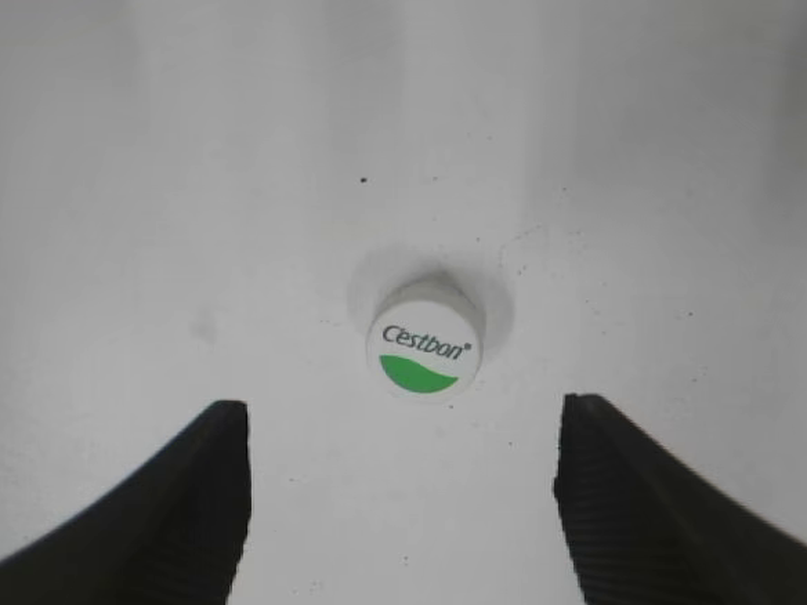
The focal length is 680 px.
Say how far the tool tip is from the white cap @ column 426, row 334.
From the end effector fingertips to the white cap @ column 426, row 334 it is 0.064 m.

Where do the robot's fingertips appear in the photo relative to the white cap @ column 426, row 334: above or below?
The robot's fingertips appear below the white cap @ column 426, row 334 in the photo.

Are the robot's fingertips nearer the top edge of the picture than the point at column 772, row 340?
No.

